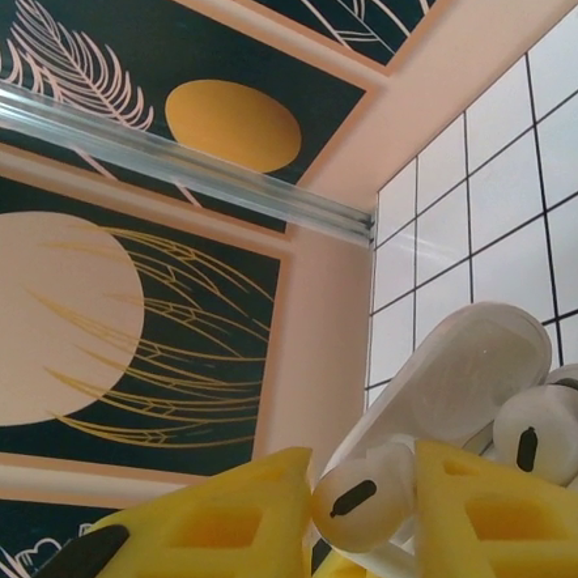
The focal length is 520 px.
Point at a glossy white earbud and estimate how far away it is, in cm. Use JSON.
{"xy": [362, 498], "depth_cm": 8.7}
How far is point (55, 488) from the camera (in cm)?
53.4
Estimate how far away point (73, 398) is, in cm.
57.3
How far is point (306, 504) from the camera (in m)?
0.078
